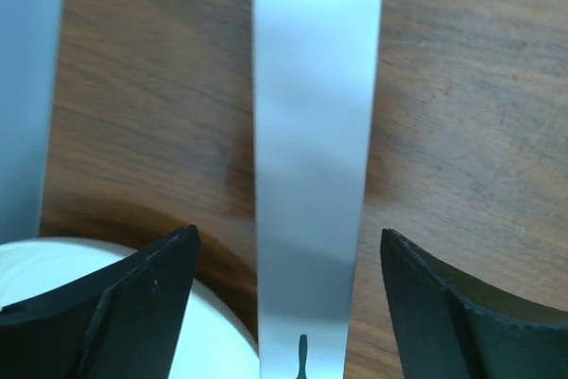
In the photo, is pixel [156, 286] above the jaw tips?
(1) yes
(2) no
(2) no
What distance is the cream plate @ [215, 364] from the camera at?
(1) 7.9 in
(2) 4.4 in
(1) 7.9 in
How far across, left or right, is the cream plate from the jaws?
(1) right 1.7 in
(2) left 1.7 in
(2) left 1.7 in
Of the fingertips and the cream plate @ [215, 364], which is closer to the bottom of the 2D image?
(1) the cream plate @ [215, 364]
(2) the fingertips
(1) the cream plate @ [215, 364]
